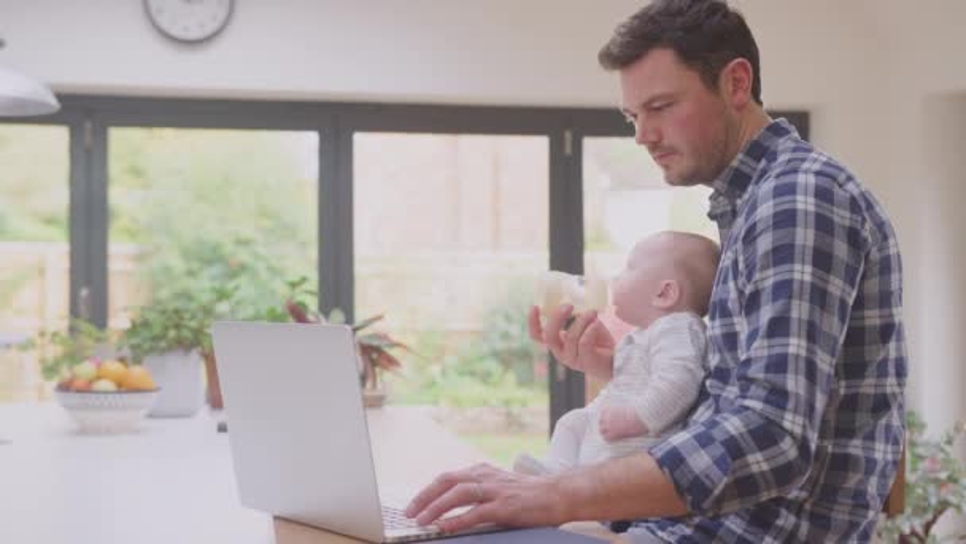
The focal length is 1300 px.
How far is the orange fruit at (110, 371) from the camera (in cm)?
300.2
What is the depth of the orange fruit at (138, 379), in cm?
299.2
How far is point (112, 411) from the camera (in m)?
2.910
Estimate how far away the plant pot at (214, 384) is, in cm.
341.0
